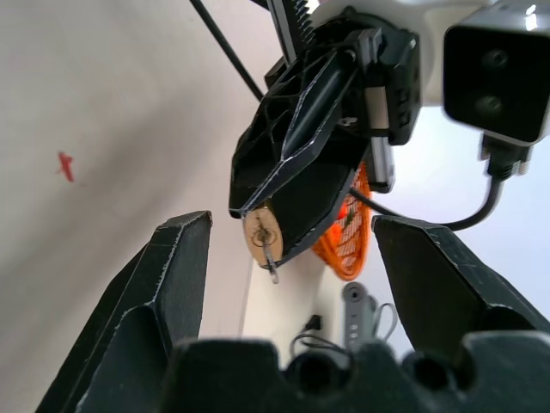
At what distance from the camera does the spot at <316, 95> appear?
10.7 centimeters
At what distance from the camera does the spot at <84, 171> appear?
18.9 centimeters
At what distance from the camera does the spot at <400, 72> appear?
12.0 centimeters
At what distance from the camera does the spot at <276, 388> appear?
4.6 centimeters
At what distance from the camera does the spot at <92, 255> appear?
18.9 centimeters
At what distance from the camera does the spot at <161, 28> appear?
25.9 centimeters
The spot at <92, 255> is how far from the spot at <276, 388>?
17.6 centimeters
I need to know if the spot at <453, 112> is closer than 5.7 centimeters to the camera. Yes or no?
no
